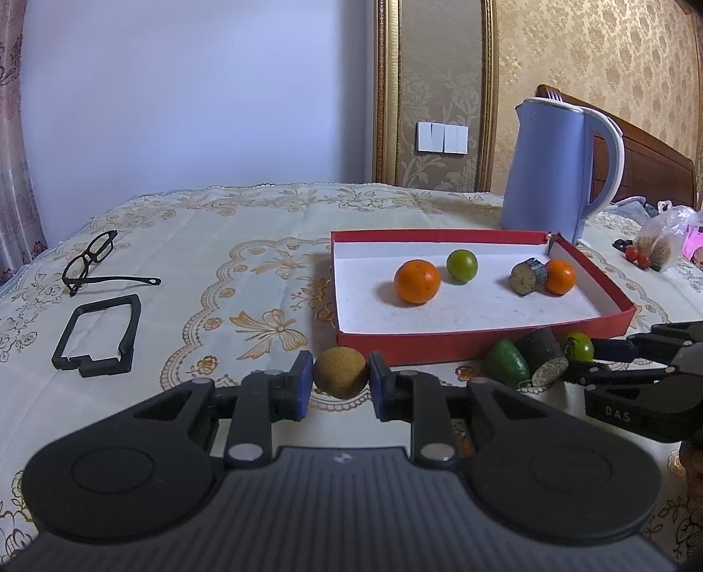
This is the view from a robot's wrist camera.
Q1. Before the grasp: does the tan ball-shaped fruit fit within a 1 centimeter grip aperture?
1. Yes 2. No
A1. 2. No

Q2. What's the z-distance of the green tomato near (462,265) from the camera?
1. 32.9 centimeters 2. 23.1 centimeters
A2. 1. 32.9 centimeters

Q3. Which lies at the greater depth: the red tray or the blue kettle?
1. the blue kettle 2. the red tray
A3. 1. the blue kettle

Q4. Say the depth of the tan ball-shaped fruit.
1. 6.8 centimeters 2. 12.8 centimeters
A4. 2. 12.8 centimeters

